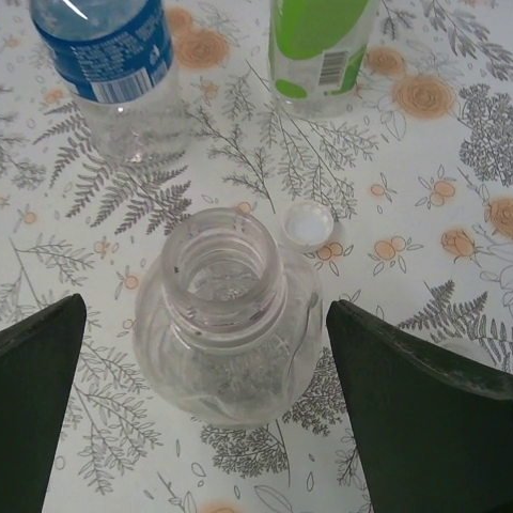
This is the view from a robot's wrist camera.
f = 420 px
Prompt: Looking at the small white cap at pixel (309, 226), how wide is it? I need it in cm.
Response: 3.1

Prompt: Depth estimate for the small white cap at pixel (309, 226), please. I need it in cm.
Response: 26.6

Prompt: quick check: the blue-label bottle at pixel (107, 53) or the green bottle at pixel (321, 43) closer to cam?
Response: blue-label bottle

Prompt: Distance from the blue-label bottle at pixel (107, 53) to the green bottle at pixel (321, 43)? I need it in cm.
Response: 12.1

